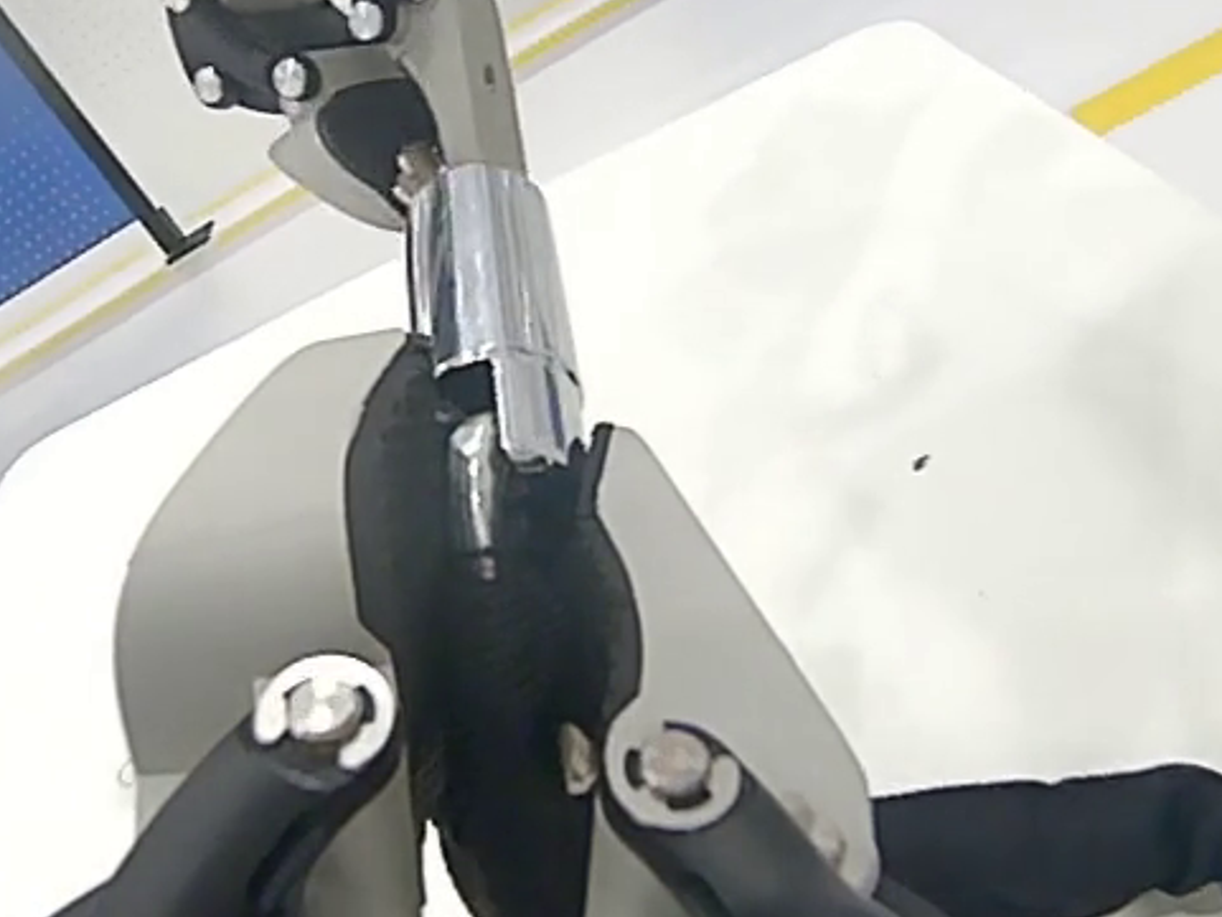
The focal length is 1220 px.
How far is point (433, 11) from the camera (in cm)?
24.8
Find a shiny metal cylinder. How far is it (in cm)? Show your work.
Position in the image: (491, 311)
Opposite edges: (419, 331), (566, 302)
Size in the image = √((566 − 419)² + (331 − 302)²) = 150 px
Physical size ≈ 1.6 cm
Distance = focal length × physical size / size in the image = 1220 × 1.6 / 150 = 13.0 cm
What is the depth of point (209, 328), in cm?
273.7
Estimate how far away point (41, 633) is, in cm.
49.4
